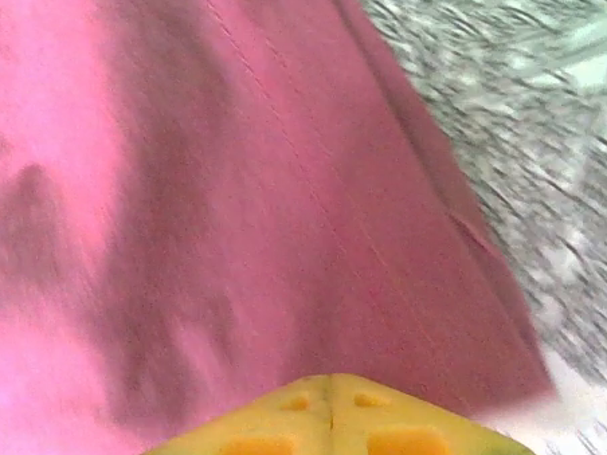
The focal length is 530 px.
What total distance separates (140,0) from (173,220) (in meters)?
0.047

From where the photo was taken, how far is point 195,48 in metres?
0.107

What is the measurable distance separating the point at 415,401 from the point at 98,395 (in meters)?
0.071

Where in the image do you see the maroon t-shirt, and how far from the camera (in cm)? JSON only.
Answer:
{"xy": [159, 148], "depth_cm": 11.0}

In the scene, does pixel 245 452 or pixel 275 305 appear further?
pixel 275 305

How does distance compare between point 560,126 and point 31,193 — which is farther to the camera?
point 31,193

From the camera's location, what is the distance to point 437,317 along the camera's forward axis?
0.323 ft

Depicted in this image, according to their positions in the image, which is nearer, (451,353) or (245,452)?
(245,452)

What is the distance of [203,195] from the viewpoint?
109 millimetres

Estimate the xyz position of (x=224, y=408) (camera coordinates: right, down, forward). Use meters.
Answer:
(-0.016, 0.037, 0.110)

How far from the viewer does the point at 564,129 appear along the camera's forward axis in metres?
0.091

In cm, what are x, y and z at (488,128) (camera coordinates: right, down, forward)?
(3.4, -1.8, 9.4)

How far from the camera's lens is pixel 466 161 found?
9.5cm

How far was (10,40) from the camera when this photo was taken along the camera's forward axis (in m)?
0.117

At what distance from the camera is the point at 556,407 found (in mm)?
94

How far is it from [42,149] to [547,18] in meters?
0.107

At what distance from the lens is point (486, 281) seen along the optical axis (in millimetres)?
96

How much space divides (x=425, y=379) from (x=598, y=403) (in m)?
0.031
